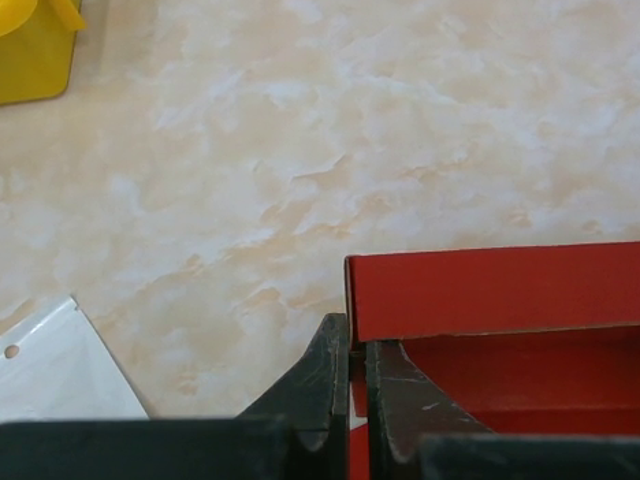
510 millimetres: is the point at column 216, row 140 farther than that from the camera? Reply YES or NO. NO.
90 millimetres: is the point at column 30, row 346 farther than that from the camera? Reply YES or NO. YES.
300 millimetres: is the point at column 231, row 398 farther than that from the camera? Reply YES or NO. NO.
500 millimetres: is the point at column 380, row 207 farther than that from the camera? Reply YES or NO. NO.
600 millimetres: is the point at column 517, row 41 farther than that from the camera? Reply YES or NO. NO.
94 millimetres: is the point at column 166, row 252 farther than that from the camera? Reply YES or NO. YES.
